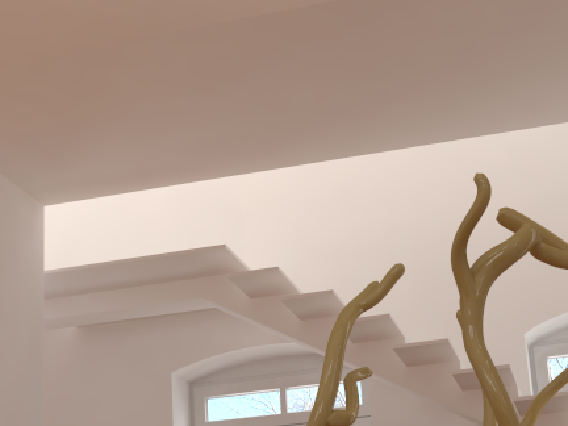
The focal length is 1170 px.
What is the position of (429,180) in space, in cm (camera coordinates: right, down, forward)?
(94, -21, 757)

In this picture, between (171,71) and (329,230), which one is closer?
(171,71)

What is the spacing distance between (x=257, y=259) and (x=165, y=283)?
84 cm

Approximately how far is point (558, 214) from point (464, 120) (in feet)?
4.94

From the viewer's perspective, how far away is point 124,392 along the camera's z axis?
7650 millimetres

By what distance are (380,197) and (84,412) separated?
241 centimetres

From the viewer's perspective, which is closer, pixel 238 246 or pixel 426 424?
pixel 426 424

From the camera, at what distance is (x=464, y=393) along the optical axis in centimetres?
636

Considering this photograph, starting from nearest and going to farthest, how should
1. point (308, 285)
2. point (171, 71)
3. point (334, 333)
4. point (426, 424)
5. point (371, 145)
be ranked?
point (334, 333) → point (171, 71) → point (371, 145) → point (426, 424) → point (308, 285)

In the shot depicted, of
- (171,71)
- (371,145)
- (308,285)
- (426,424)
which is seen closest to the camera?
(171,71)

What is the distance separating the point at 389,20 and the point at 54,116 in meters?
1.75

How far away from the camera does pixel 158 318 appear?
25.5ft

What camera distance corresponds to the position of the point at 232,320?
25.0 ft

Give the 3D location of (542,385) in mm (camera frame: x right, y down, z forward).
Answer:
(1630, 1088, 7248)

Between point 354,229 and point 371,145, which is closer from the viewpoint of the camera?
point 371,145

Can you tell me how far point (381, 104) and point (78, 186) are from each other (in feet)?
6.05

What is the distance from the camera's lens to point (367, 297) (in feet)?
2.59

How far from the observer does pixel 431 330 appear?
7224 mm

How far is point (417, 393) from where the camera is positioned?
6.47 meters

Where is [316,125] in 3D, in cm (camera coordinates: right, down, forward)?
(17, -44, 604)

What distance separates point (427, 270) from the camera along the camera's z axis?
7369mm

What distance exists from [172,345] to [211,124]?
2188 millimetres

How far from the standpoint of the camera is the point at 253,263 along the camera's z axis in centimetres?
771
